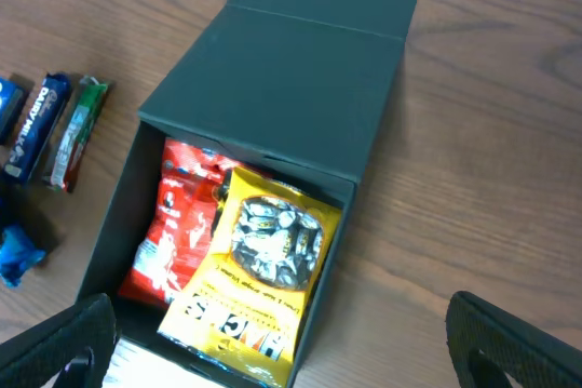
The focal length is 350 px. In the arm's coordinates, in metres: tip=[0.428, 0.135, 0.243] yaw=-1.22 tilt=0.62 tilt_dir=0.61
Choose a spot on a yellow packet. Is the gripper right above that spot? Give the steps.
Yellow packet: at (233, 313)
Going straight down, the gripper lands at: (318, 275)
Error right in the image ≈ -0.072 m
Error up in the image ≈ -0.033 m
Image right, in the arm's axes = (cos(yaw), sin(yaw)) = (cos(-1.22), sin(-1.22)) = (0.344, -0.939)
Image up, in the arm's axes = (-sin(yaw), cos(yaw)) = (0.939, 0.344)
Move = error right · image right + error up · image up = -0.072 · (0.344, -0.939) + (-0.033) · (0.939, 0.344) = (-0.056, 0.056) m
Target = tip + move = (0.428, 0.135) + (-0.056, 0.056) = (0.372, 0.191) m
Length of the move = √((-0.056)² + 0.056²) = 0.079 m
Lined up (within 0.02 m)? 0.079 ≥ 0.02, so no
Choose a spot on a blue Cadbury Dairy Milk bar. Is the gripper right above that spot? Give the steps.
Blue Cadbury Dairy Milk bar: at (54, 94)
Going straight down, the gripper lands at: (318, 275)
Error right in the image ≈ -0.306 m
Error up in the image ≈ 0.194 m
Image right, in the arm's axes = (cos(yaw), sin(yaw)) = (cos(-1.22), sin(-1.22)) = (0.344, -0.939)
Image up, in the arm's axes = (-sin(yaw), cos(yaw)) = (0.939, 0.344)
Move = error right · image right + error up · image up = -0.306 · (0.344, -0.939) + 0.194 · (0.939, 0.344) = (0.077, 0.354) m
Target = tip + move = (0.428, 0.135) + (0.077, 0.354) = (0.505, 0.489) m
Length of the move = √(0.077² + 0.354²) = 0.362 m
Lined up (within 0.02 m)? 0.362 ≥ 0.02, so no
